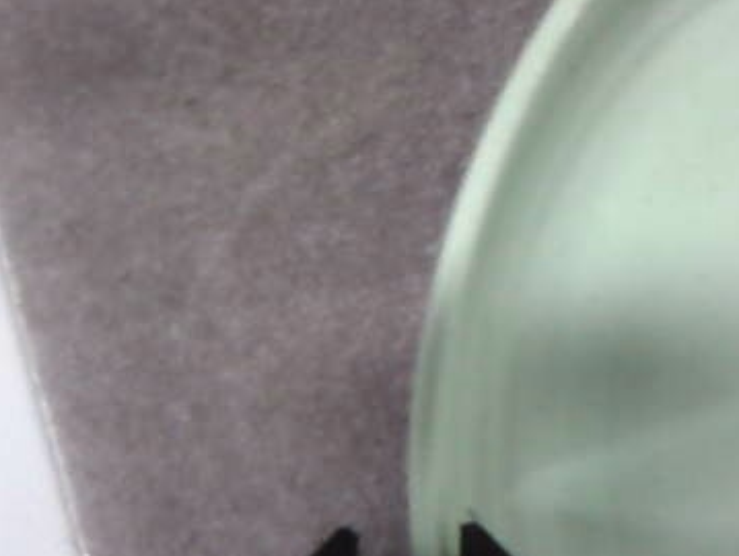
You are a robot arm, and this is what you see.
Q1. Is point (486,456) nearer the camera than point (219,400) is? Return a boolean.
A1. true

Q2. What distance separates point (495,157) from the camera? Roughly is fine. Answer in a sentence.
A2. Point (495,157) sits about 0.14 m away.

Q3. How far back from the lens is point (83,200)? Roughly is fine. Tell me briefly.
A3. Looks like 0.16 m.

Q4. How far is point (15,163) from where the picture was taken? Roughly is fine. Tell me briefly.
A4. Maybe 0.16 m.

Q5. How far back from the lens is point (64,93)? Roughly is fine. Tell me briefly.
A5. 0.16 m or so.

Q6. Give me the depth of point (369,474). Roughly is fine. Answer in a sentence.
A6. I'd say 0.17 m.

